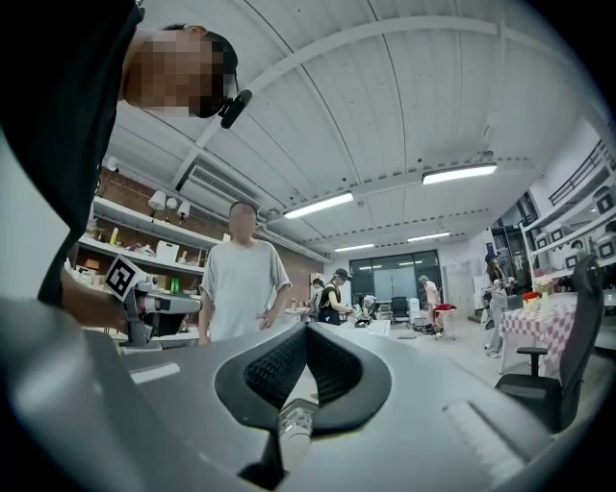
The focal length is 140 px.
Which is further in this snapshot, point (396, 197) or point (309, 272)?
point (309, 272)

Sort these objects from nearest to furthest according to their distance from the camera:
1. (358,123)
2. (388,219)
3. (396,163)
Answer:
(358,123), (396,163), (388,219)

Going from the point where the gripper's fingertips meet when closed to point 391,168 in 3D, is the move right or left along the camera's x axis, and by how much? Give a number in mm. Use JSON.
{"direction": "right", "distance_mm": 1212}

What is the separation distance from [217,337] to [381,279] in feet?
16.613

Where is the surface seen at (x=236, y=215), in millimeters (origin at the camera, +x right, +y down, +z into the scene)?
(-465, -195, 863)

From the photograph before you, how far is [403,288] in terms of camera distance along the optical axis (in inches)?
168.67

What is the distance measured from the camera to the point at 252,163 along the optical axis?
5.884ft

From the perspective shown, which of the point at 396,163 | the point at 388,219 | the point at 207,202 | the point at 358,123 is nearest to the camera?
the point at 358,123

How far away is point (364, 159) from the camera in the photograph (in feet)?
5.695

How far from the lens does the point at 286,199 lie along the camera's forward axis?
2.645m

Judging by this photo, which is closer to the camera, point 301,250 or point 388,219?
point 388,219

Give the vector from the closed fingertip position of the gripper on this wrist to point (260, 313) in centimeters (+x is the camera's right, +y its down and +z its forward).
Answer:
(-30.1, 37.4, 73.7)

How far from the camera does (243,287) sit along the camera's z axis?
0.829 metres

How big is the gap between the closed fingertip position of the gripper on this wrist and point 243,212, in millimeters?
911

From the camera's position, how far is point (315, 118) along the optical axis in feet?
4.084

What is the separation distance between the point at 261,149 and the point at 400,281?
5.207 m

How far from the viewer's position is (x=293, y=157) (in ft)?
5.693

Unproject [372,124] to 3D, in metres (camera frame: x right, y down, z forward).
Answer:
(0.702, -1.345, 1.250)

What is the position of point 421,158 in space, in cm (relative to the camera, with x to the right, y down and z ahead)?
(155.7, -123.1, 154.6)

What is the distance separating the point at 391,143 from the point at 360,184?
32.36 inches

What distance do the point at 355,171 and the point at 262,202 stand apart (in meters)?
1.768

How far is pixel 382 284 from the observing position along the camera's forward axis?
464.3 centimetres

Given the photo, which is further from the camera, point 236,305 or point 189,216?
point 189,216

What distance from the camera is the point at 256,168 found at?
188.6 cm

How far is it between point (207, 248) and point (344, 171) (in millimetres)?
2478

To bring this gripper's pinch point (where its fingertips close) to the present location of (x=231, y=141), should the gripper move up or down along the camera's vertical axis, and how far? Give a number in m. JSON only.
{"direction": "up", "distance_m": 1.323}

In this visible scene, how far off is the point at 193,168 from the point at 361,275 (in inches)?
210.87
